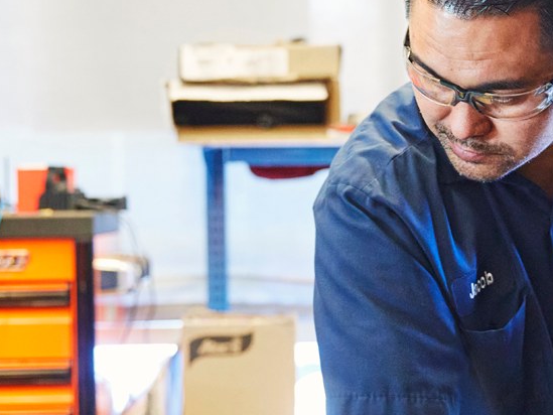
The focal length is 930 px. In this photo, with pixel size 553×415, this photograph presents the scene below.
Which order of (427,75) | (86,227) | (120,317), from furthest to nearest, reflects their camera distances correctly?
(120,317) > (86,227) > (427,75)

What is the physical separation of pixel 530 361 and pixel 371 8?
231 centimetres

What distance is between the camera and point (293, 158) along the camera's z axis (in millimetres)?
2541

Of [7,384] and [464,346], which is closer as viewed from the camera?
[464,346]

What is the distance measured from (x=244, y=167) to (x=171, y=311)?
1.84 ft

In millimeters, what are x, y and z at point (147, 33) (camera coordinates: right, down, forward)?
(-444, -601, 3243)

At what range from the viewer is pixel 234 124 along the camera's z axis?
242cm

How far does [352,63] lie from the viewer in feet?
10.5

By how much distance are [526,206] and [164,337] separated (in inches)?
89.5

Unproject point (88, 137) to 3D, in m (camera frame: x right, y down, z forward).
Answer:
(-0.65, -0.24, 3.25)

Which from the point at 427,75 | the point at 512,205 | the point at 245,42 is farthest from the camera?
the point at 245,42

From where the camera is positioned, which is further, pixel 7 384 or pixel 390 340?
pixel 7 384

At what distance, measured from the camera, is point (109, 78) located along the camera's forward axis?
3.24 m

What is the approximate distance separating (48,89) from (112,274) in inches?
52.8

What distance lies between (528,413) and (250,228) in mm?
2242

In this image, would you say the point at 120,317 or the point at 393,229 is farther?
the point at 120,317

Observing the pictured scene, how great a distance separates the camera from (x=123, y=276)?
222 centimetres

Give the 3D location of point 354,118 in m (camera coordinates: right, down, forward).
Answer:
(0.23, -0.26, 2.75)

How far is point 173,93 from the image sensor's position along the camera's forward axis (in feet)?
7.90

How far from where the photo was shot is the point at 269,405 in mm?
2087

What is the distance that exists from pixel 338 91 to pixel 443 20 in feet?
5.27

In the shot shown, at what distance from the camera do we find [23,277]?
1.90 meters

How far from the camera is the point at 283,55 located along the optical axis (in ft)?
8.09
